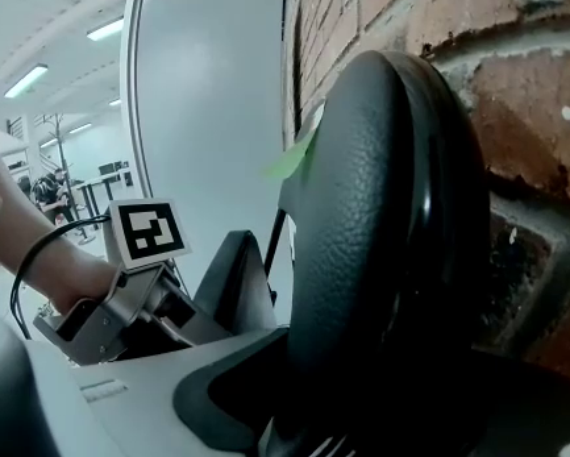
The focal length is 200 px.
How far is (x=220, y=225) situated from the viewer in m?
0.746

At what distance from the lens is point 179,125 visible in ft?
1.951

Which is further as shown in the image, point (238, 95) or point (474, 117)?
point (238, 95)

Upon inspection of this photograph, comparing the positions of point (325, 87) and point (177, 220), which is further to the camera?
point (325, 87)

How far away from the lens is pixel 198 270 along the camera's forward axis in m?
0.825

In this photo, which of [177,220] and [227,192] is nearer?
[177,220]

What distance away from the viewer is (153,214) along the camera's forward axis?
6.99 inches

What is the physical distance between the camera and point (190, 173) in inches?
26.06

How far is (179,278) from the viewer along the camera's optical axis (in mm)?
837

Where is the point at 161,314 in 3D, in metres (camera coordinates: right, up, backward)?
(-0.107, -0.070, -0.154)

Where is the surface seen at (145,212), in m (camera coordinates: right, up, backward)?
(-0.129, 0.014, -0.173)

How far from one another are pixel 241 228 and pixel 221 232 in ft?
0.254

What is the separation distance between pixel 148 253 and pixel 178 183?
0.600 m

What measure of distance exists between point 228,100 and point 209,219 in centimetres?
40.6

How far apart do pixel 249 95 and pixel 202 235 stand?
51.4 cm

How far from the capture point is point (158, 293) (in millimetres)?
158

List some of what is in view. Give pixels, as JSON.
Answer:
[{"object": "backrest", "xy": [369, 217]}, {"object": "brick wall", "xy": [566, 150]}]

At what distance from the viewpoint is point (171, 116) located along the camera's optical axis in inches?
22.86
